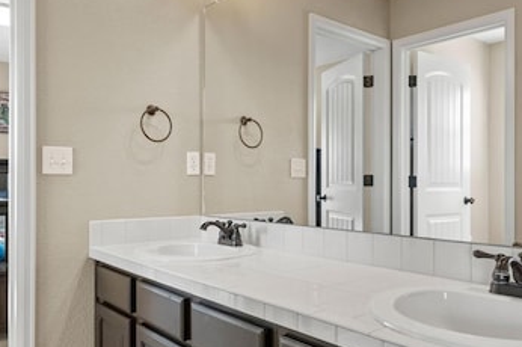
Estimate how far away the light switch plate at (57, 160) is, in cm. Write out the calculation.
Endpoints: (41, 160), (73, 160)
Real span ≈ 13.6 cm
Span in pixels = 73 − 41 = 32 px
Focal length ≈ 460 px
Depth = focal length × real span ÷ span in pixels = 460 × 13.6 ÷ 32 = 195.5 cm
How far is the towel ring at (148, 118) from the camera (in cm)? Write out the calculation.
Endpoints: (155, 105), (155, 143)
Real span ≈ 18.7 cm
Span in pixels = 143 − 105 = 38 px
Depth = focal length × real span ÷ span in pixels = 460 × 18.7 ÷ 38 = 226.4 cm
